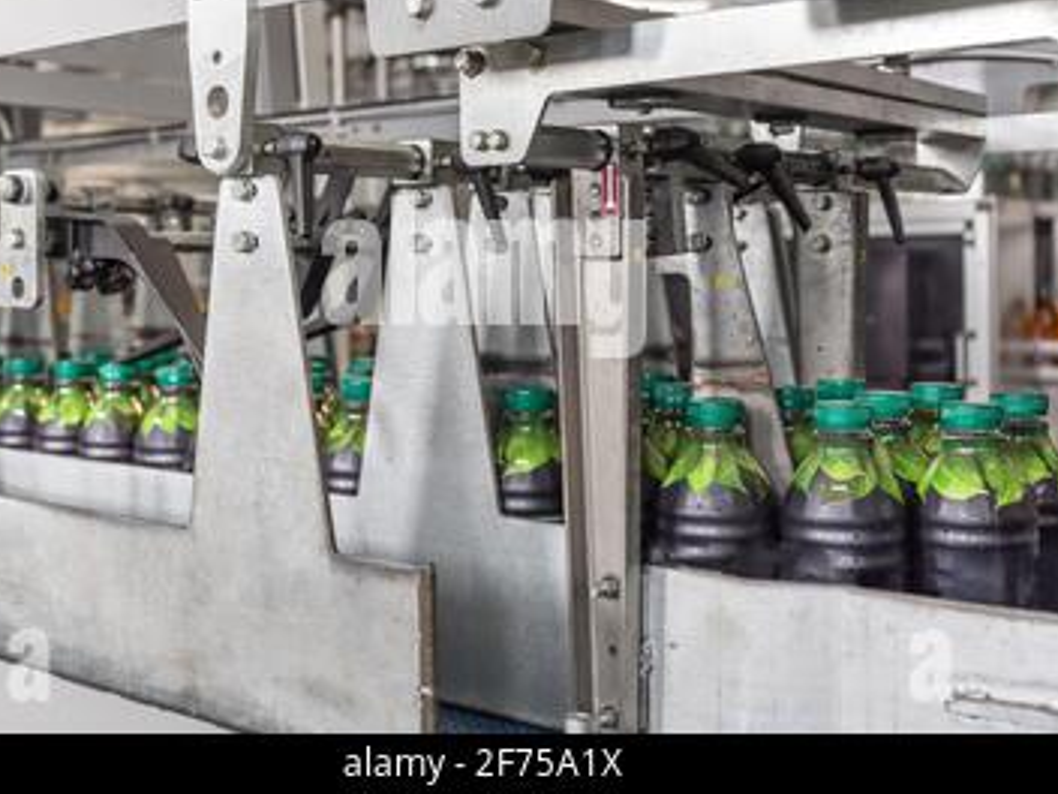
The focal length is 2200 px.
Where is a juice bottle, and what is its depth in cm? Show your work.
Position in the image: (978, 515)
Opposite edges: (966, 404), (984, 603)
Size in the image = √((984 - 966)² + (603 - 404)²) = 200 px
Physical size ≈ 14.6 cm
Depth = focal length × physical size / size in the image = 2200 × 14.6 / 200 = 160.6 cm
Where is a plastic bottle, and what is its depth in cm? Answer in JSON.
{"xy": [1047, 497], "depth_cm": 173.2}
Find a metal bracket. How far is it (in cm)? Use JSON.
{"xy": [223, 61], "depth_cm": 164.4}
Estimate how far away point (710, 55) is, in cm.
148.7
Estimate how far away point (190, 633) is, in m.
1.734
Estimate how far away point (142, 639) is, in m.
1.780
